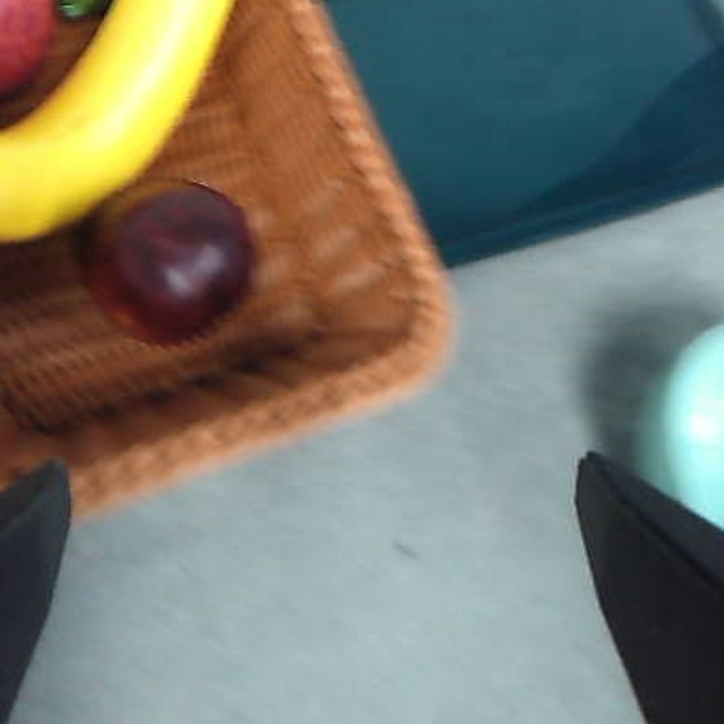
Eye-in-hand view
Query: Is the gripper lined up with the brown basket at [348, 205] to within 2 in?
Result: yes
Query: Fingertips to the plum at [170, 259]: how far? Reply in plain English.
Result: The separation between the fingertips and the plum at [170, 259] measures 18 cm.
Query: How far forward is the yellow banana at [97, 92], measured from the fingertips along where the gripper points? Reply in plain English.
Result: The fingertips would come level with the yellow banana at [97, 92] after a forward move of 22 cm.
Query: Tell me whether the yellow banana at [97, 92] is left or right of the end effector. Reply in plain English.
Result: In the photo, the yellow banana at [97, 92] is found to the left of the gripper.
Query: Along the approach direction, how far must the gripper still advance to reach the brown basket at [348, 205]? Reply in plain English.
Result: In the pointing direction, the distance still to close between the jaws and the brown basket at [348, 205] is 22 cm.
